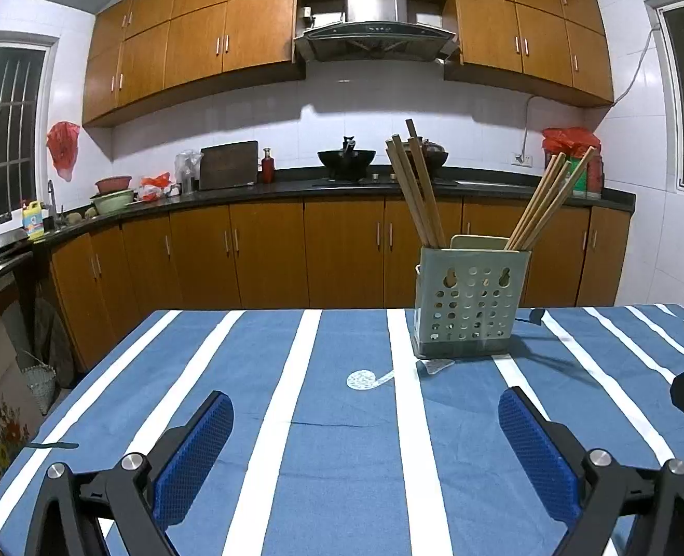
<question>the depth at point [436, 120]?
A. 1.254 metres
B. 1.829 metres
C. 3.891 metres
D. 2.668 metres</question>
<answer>B</answer>
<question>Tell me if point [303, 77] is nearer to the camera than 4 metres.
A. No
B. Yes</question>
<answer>B</answer>
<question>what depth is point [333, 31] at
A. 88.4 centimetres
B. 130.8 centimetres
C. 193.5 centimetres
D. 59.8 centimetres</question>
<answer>B</answer>
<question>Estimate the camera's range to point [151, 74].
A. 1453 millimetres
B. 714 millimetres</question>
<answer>A</answer>
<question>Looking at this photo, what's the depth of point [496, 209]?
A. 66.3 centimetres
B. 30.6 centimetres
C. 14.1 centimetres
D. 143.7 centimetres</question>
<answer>D</answer>
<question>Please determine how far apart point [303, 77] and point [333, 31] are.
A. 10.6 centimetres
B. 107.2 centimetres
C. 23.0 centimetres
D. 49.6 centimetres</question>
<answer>D</answer>
